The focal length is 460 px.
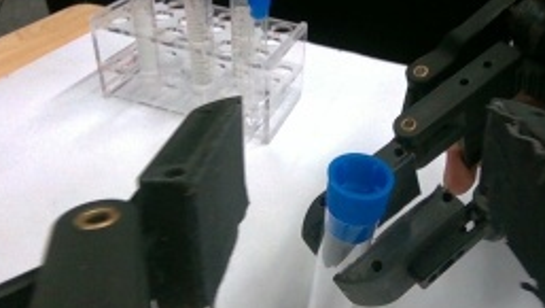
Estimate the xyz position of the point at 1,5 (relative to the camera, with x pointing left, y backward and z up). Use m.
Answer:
(1.111, -1.972, 0.615)

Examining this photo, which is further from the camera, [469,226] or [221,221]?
[469,226]

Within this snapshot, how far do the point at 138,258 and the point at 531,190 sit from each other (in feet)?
0.214

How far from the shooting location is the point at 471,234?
12.9 centimetres

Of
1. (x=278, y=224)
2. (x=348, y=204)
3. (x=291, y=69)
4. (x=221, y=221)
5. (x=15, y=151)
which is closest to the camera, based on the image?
(x=221, y=221)

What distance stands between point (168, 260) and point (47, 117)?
0.346m

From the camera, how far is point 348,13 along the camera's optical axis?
3.118 ft

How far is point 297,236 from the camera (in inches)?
11.81

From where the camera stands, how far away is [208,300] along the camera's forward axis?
86mm

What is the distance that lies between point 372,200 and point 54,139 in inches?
12.47

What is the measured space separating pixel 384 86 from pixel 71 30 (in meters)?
0.365

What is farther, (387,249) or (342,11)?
(342,11)

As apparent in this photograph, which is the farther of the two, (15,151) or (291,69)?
(291,69)

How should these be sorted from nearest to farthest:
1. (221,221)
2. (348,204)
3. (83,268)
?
(83,268), (221,221), (348,204)

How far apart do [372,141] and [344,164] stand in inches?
10.53

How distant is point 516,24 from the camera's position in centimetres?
14.6

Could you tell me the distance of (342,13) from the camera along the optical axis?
3.146 ft

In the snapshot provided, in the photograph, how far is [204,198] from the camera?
8.0 cm

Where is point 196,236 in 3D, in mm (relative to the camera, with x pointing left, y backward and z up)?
(12, -79, -13)

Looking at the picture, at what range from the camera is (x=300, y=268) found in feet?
0.924

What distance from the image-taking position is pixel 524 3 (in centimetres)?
14.6

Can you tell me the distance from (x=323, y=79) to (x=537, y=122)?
1.226 ft

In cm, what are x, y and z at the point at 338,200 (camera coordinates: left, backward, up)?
(-1.6, -11.4, -1.1)
